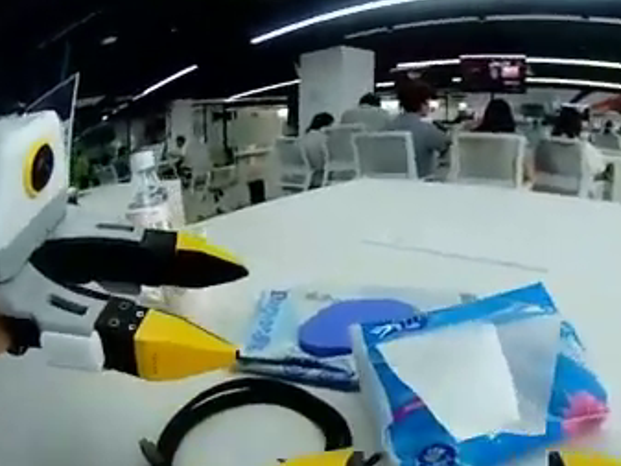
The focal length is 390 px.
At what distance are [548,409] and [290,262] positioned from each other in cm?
51.8

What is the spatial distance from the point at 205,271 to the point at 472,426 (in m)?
0.166

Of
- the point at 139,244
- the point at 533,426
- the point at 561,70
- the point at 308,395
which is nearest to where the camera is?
the point at 533,426

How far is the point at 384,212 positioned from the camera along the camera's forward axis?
0.960m

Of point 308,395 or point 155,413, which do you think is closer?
point 308,395

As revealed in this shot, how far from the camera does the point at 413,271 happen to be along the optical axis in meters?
0.503

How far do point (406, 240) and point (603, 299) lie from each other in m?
0.384

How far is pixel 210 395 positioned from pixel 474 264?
14.97 inches

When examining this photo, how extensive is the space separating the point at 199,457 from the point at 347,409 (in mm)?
110

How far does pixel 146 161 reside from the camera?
457 millimetres

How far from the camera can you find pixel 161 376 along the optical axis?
0.150 metres

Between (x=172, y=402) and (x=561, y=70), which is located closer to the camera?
(x=172, y=402)

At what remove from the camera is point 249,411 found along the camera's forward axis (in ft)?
0.879

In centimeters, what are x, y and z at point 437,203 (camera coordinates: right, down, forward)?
(33.3, -8.1, 98.8)

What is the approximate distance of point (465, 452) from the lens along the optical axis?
0.482ft

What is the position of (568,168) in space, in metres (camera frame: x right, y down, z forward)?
(1.808, -0.528, 2.334)

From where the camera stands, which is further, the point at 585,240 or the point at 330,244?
the point at 330,244

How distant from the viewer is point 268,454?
21.9 centimetres

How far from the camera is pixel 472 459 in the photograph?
0.145 m

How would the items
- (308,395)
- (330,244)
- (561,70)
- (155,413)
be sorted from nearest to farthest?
(308,395)
(155,413)
(330,244)
(561,70)

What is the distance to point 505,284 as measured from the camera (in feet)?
1.323

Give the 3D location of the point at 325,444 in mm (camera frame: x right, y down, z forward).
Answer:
(2, 130, 218)

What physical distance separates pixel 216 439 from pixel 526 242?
53.8 centimetres
